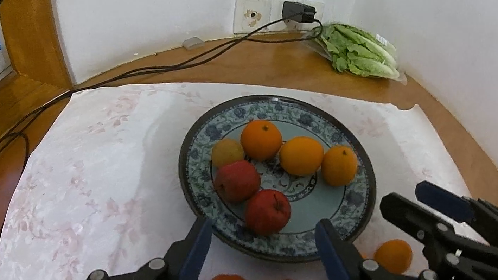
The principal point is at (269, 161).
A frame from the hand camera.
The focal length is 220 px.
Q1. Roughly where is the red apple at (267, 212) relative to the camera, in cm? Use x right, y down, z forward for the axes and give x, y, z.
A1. 0.4, 2.9, 13.5

